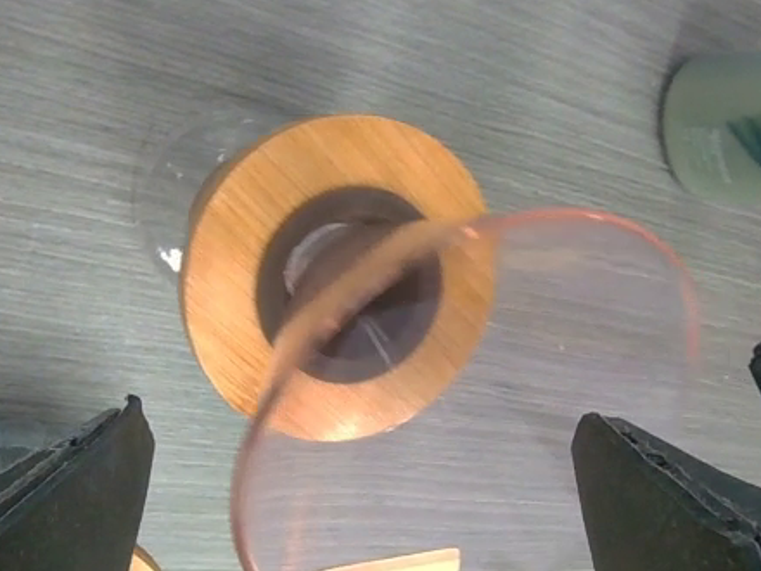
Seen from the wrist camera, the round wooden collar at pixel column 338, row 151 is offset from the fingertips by 0.9 cm left.
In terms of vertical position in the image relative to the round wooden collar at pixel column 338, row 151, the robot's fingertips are further down.
